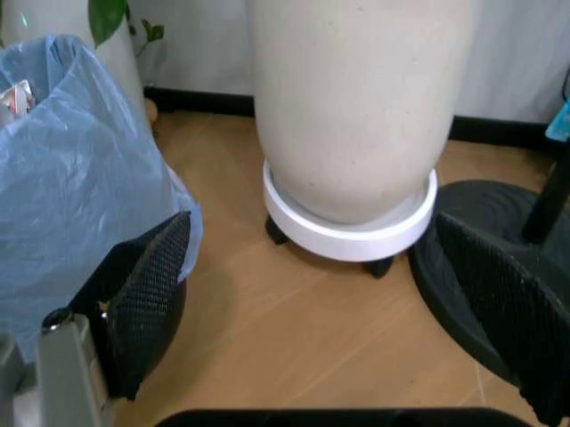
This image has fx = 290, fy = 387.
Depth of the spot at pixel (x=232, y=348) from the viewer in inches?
21.2 in.

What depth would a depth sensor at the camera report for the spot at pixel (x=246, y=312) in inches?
23.0 in.

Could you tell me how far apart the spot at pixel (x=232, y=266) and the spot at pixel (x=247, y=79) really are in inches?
23.0 in.

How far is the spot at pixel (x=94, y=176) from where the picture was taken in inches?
9.8 in.

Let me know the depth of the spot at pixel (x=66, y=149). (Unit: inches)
9.1 in.

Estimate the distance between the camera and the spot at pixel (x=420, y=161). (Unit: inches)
19.1 in.

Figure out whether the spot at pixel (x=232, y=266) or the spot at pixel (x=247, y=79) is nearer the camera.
The spot at pixel (x=232, y=266).

